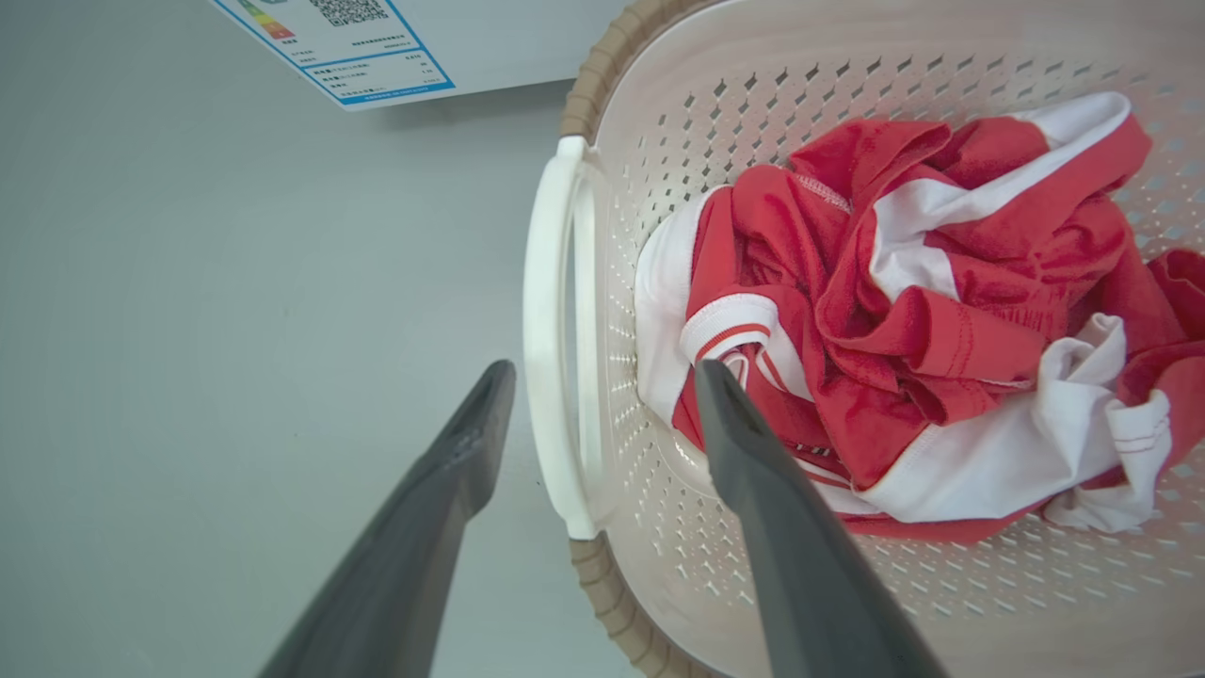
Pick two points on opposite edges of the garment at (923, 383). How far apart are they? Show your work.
Actual span ≈ 18.9 cm
Edges: (908, 123), (933, 538)
Apparent span = sqrt((933 - 908)^2 + (538 - 123)^2) = 416 px
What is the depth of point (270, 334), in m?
0.284
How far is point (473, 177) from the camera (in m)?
0.278
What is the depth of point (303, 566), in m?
0.281
